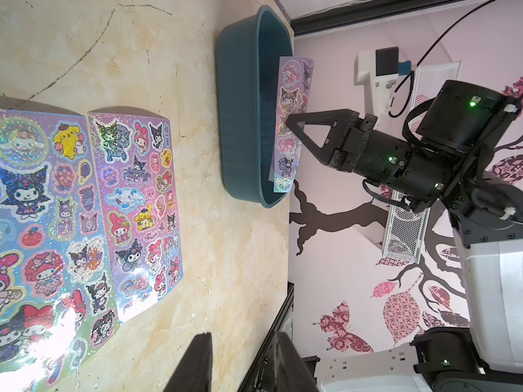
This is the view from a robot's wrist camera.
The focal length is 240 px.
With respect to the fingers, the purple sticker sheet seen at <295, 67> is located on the right.
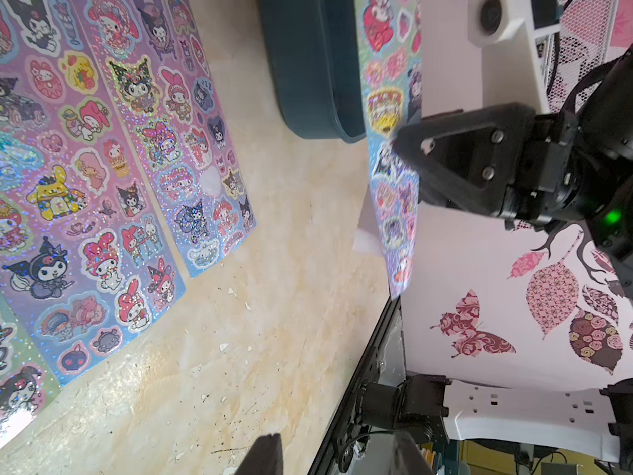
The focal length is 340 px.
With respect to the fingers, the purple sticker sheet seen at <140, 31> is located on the left.
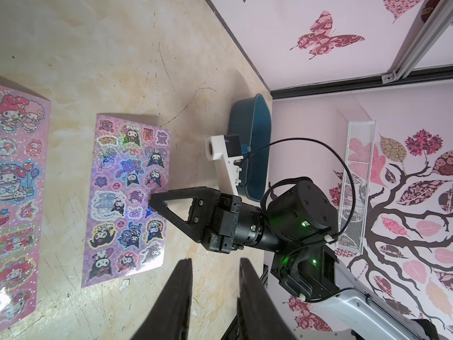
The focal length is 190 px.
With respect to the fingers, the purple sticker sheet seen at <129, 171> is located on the left.
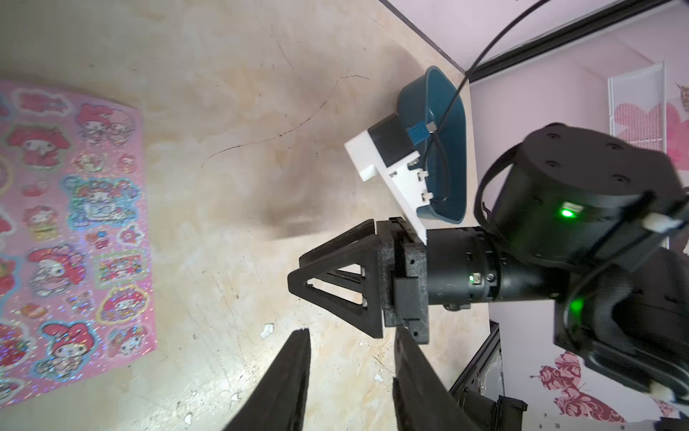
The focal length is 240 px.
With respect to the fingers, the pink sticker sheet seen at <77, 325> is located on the left.
